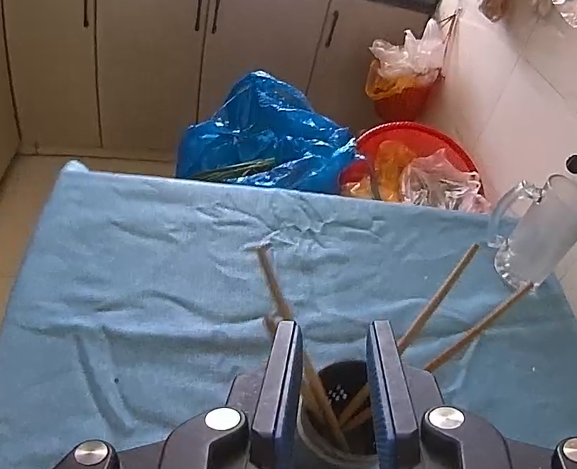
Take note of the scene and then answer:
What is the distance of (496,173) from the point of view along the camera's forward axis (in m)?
0.933

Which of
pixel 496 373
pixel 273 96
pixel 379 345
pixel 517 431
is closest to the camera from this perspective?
pixel 379 345

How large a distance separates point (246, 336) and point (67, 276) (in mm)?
203

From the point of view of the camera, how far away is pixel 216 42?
1.290 metres

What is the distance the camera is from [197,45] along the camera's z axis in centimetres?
129.2

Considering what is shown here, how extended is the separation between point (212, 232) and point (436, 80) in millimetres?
1006

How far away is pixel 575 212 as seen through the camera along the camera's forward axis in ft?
1.432

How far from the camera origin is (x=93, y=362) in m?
0.371

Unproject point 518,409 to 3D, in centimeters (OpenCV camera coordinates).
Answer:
(25.2, 20.0, 41.2)

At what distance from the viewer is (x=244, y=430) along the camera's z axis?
0.079 meters

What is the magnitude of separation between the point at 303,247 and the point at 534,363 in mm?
321

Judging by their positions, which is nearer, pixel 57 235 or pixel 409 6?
pixel 57 235

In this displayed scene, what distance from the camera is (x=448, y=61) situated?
1158 millimetres

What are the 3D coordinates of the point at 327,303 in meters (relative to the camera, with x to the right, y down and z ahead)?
(0.042, 0.076, 0.473)

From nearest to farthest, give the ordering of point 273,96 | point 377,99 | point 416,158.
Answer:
point 273,96 < point 416,158 < point 377,99

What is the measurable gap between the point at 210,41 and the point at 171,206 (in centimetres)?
96.7

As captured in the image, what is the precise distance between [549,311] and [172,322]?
1.593ft

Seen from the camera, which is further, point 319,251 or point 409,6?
point 409,6

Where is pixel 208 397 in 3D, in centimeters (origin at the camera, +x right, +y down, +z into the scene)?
(-7.5, 14.8, 37.6)

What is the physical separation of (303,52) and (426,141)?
60.1 centimetres

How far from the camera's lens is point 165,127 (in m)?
1.520

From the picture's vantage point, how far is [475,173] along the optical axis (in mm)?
919

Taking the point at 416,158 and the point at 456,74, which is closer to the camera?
the point at 416,158
